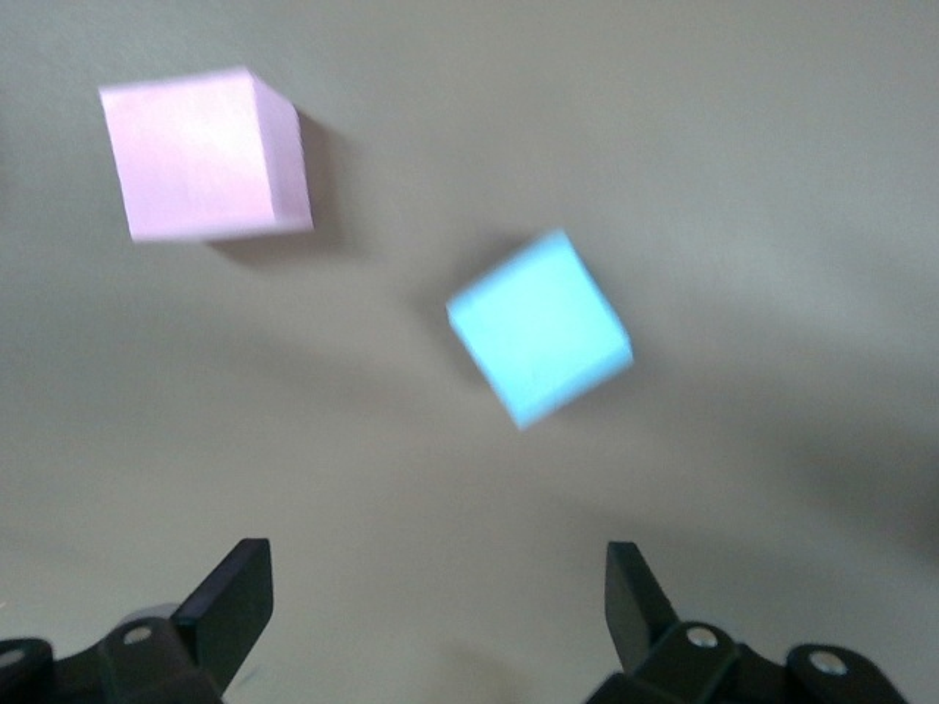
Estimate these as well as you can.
Prompt: Would a person facing the camera see the light blue block at 536,323 to the left of the pink block at 207,147?
Response: yes

Prompt: Suppose the photo is turned upside down. Does the light blue block at 536,323 end up nearer the top than the pink block at 207,147?
Response: yes

Prompt: From the camera's angle, does the light blue block at 536,323 head right if it's pushed at the pink block at 207,147?
Response: no

